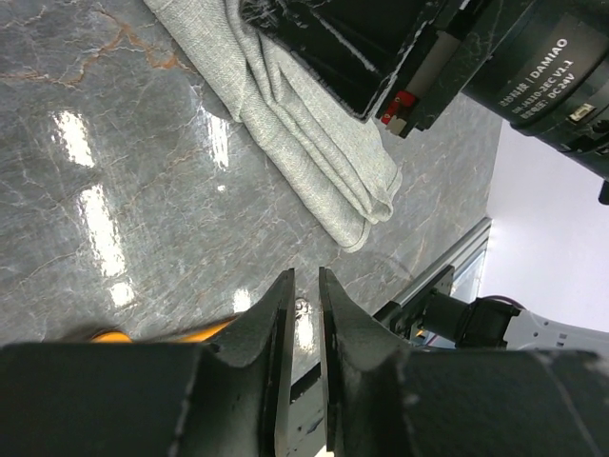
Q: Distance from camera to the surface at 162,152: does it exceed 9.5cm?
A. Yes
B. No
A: A. Yes
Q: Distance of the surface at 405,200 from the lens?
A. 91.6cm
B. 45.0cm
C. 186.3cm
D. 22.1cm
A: B. 45.0cm
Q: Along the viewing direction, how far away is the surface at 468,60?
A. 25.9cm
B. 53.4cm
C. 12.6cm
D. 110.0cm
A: C. 12.6cm
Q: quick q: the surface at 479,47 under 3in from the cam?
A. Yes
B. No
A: B. No
